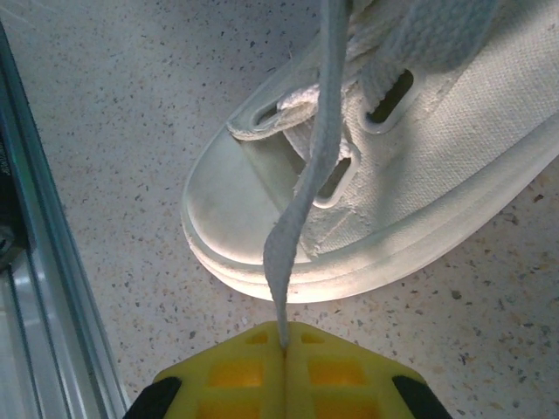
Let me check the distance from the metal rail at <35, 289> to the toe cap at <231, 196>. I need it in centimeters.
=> 23.1 cm
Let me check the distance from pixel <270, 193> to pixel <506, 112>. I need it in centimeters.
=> 7.6 cm
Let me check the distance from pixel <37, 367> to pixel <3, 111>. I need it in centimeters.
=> 25.2 cm
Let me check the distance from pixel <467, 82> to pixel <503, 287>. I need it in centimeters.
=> 8.3 cm
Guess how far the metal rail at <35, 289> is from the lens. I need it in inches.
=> 10.5 in
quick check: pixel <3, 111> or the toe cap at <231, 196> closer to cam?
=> The toe cap at <231, 196>
